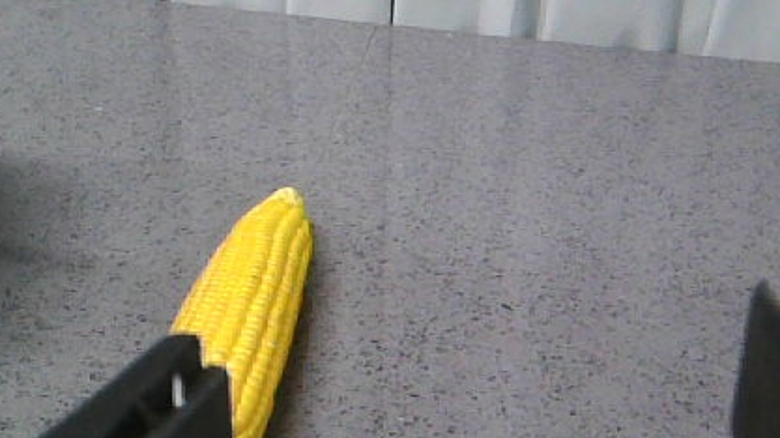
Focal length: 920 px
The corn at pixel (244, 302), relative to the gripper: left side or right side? left
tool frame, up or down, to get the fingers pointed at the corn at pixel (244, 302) down
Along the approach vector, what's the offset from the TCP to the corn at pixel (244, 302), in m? ~0.237 m
